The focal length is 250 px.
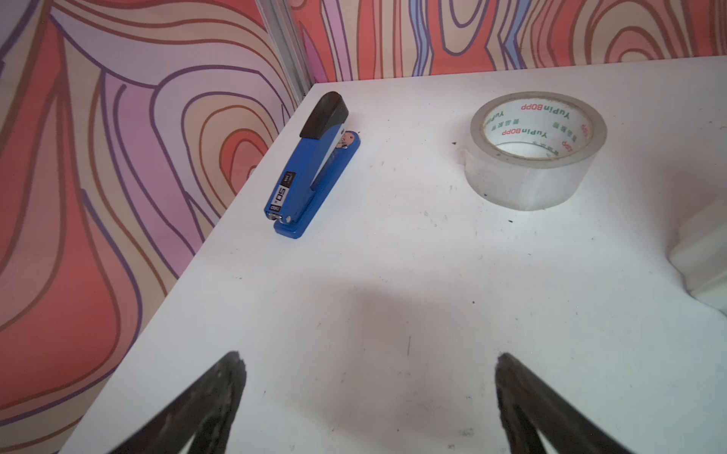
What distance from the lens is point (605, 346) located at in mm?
154

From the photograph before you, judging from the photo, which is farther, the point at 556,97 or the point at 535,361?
the point at 556,97

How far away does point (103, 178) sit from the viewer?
225mm

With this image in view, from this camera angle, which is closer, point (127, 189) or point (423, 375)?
point (423, 375)

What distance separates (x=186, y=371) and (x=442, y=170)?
0.921ft

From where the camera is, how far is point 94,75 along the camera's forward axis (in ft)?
0.710

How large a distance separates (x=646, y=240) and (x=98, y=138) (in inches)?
17.55

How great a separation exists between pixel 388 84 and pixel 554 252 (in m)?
0.315

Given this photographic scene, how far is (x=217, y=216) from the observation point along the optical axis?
337 mm

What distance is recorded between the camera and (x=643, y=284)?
0.553ft

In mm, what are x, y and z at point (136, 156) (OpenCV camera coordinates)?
(-224, -61, 248)

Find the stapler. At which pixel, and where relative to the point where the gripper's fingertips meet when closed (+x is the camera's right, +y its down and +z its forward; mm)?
(311, 168), offset (-54, -101, 158)

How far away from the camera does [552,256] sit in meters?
0.191

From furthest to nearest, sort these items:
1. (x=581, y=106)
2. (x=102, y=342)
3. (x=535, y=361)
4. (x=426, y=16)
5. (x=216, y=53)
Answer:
1. (x=426, y=16)
2. (x=216, y=53)
3. (x=102, y=342)
4. (x=581, y=106)
5. (x=535, y=361)

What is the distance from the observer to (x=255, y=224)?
0.908 ft

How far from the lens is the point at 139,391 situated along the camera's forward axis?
0.198 metres

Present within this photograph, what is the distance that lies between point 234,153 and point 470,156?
30.8 cm

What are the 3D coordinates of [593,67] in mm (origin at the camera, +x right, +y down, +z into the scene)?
(281, -180, 312)
